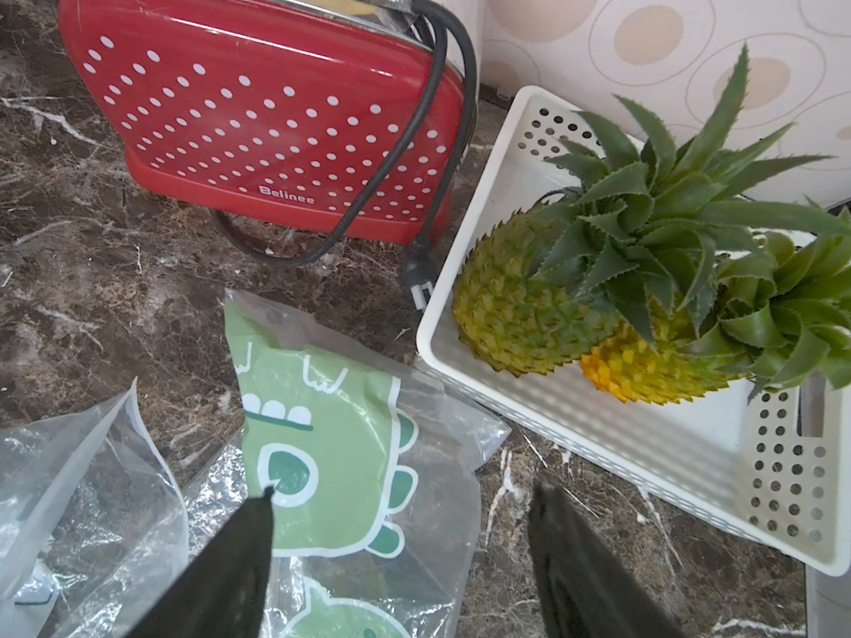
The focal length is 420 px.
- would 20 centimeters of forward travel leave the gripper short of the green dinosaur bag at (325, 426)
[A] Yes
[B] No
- [B] No
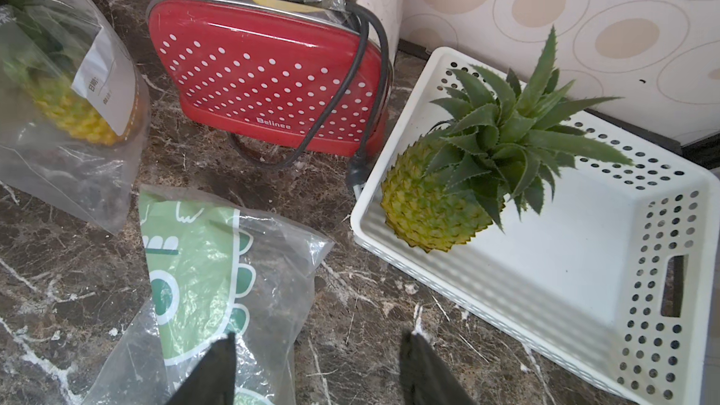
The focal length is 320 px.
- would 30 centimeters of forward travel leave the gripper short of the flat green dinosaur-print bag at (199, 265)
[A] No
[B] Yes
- [A] No
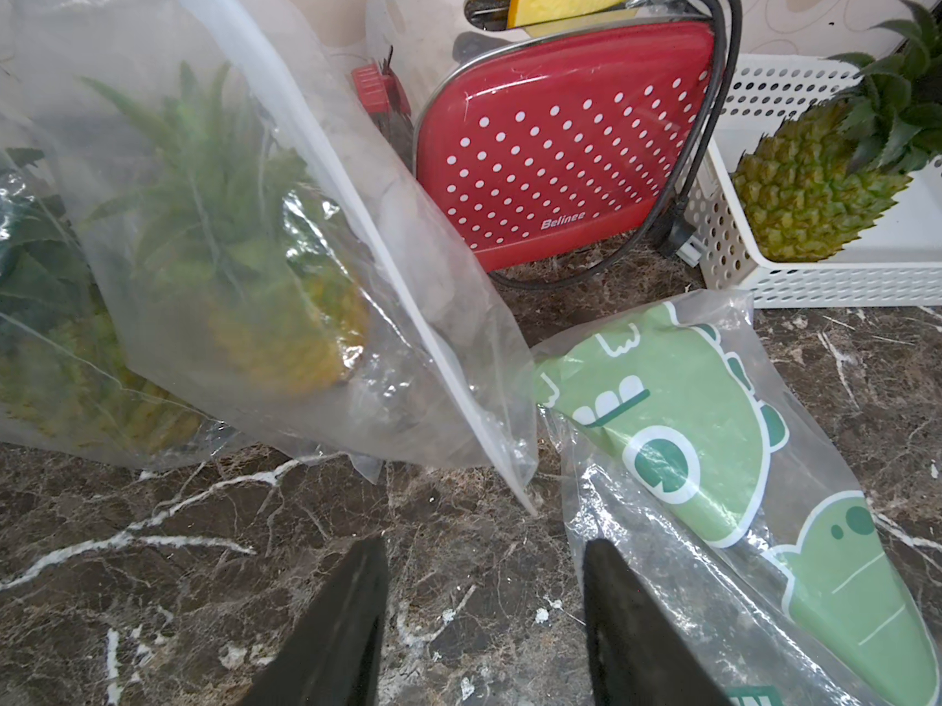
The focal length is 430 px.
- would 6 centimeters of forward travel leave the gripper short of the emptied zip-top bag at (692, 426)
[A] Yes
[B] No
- [A] Yes
